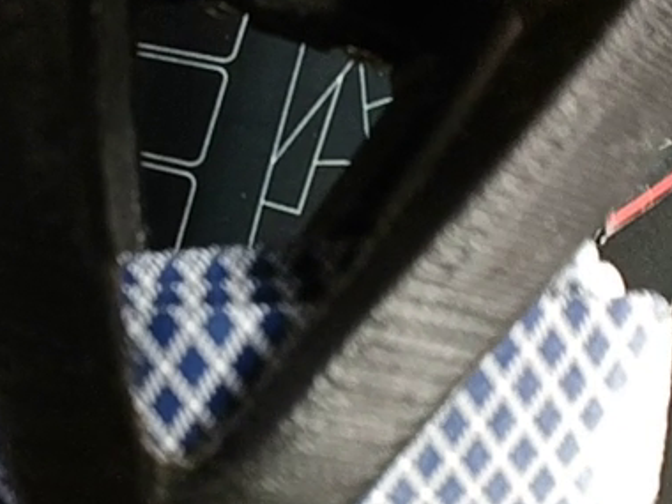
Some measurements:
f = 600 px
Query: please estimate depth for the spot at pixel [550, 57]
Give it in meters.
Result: Depth: 0.036 m.
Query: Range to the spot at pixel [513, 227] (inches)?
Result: It's roughly 1.4 in from the lens.
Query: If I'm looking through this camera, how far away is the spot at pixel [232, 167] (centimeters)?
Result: Roughly 17.5 cm from the viewpoint.
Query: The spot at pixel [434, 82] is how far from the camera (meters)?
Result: That's 0.063 m.
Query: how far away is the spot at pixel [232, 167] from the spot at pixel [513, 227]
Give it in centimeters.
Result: 14.7 cm or so.
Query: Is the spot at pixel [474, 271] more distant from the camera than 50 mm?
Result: no
